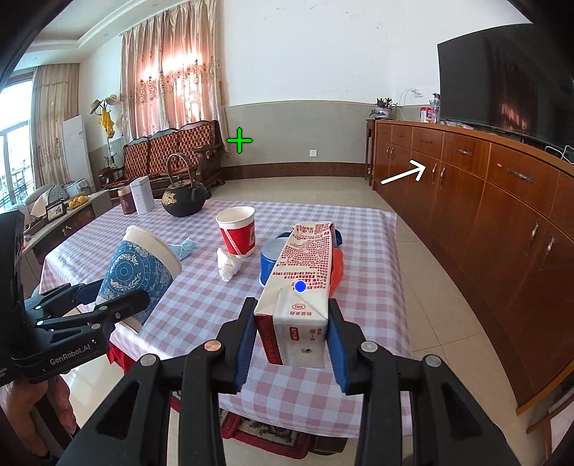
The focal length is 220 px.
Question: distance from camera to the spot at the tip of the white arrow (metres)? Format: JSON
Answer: {"answer_m": 1.16}

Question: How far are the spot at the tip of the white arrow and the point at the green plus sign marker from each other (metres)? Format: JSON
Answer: {"answer_m": 2.17}

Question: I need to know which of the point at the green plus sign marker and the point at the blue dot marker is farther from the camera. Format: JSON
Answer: {"answer": "point at the green plus sign marker"}

